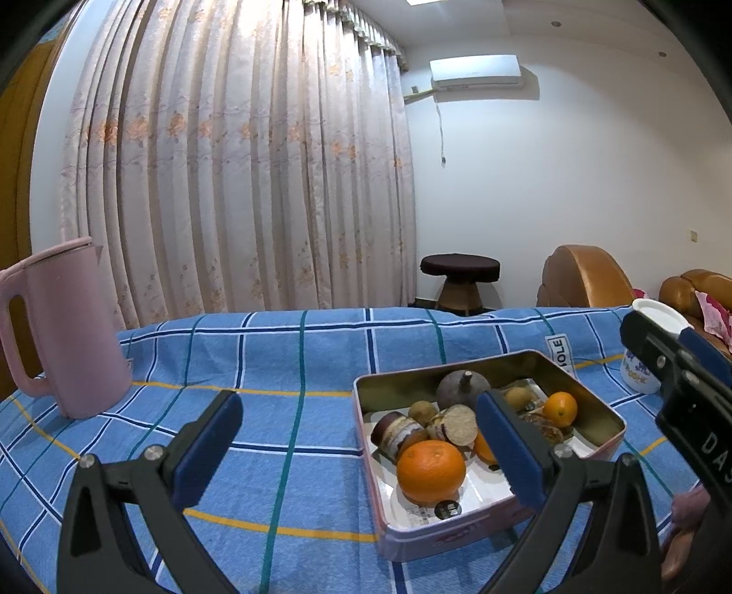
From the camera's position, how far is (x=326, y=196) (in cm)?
144.0

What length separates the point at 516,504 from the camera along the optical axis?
11.0 cm

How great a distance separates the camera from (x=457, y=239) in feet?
7.599

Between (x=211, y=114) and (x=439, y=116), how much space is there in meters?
2.016

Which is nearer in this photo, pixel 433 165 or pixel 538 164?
pixel 538 164

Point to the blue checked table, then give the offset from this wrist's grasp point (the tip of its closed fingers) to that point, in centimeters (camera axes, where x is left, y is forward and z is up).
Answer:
[293,347], offset (7.3, 18.1, -0.5)

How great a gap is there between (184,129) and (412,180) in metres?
1.957

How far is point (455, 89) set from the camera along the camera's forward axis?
178.9 cm

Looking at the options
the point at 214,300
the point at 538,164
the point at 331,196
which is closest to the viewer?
the point at 214,300

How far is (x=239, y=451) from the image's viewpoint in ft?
0.681

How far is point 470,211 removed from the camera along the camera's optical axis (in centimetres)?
217.8

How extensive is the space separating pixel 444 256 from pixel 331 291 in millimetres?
1053

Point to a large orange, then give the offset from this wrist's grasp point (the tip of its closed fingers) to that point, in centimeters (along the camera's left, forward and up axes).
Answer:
(430, 469), offset (-4.5, 2.0, -6.3)

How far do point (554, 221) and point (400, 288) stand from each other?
1478mm

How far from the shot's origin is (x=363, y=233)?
1816 millimetres

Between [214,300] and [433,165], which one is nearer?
[214,300]

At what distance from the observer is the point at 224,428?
0.086m

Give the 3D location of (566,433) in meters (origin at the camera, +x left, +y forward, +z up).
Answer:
(-0.192, 0.187, -0.111)

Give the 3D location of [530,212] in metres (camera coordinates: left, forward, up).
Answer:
(-1.432, 1.902, 0.834)
